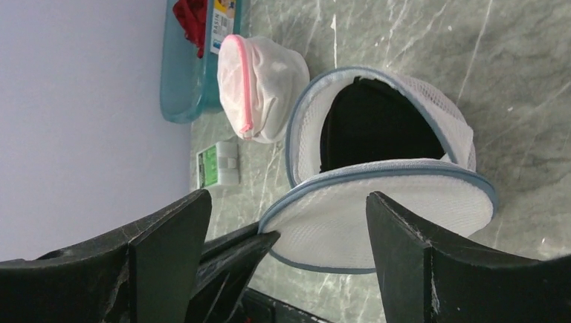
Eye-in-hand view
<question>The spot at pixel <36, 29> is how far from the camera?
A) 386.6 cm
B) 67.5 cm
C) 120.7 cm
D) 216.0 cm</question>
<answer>B)</answer>
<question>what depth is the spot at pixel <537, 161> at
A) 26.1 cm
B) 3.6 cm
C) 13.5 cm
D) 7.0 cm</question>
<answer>A)</answer>
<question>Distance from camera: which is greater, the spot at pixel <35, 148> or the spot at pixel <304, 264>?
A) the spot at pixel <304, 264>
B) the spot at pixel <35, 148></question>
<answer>B)</answer>
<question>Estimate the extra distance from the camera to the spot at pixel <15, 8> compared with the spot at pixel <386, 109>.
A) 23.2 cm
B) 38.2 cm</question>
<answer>B)</answer>
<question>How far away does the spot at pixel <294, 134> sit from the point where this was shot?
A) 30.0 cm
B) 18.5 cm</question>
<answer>A)</answer>
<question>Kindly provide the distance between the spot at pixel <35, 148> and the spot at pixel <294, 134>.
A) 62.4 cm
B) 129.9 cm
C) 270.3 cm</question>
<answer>A)</answer>
